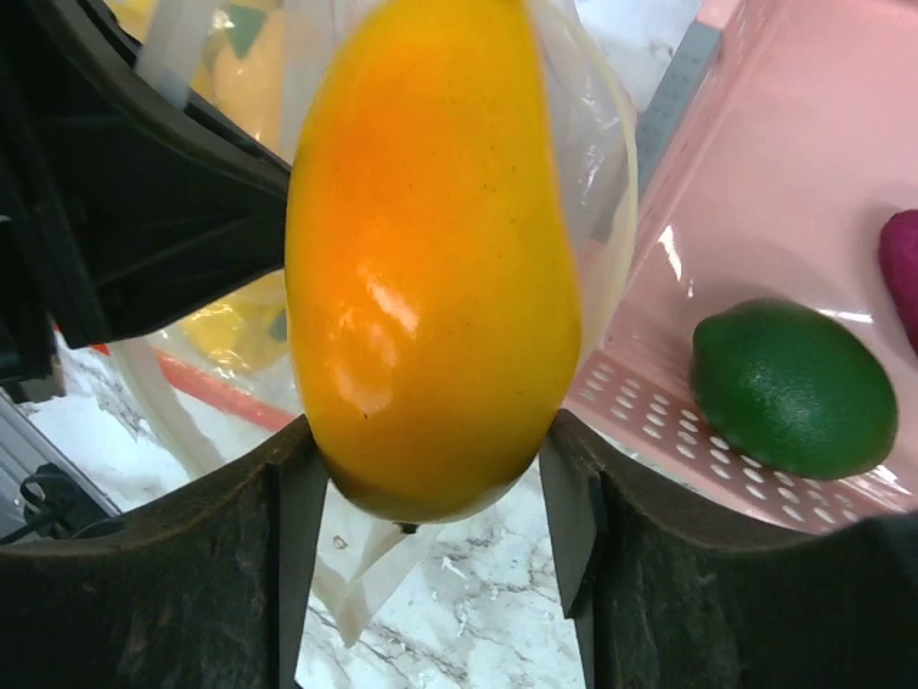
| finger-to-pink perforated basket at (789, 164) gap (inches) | 8.4 |
